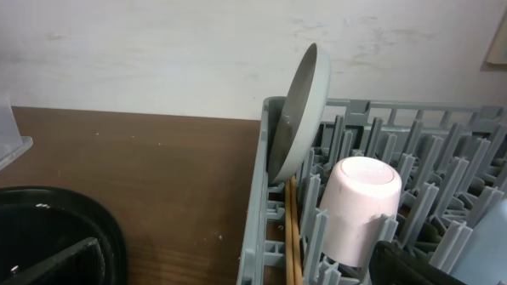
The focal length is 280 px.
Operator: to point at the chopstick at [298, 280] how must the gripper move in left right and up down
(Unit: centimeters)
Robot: 5.8 centimeters to the right and 13.3 centimeters down
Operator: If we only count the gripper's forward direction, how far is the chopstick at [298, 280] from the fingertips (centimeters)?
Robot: ~10.4 centimeters
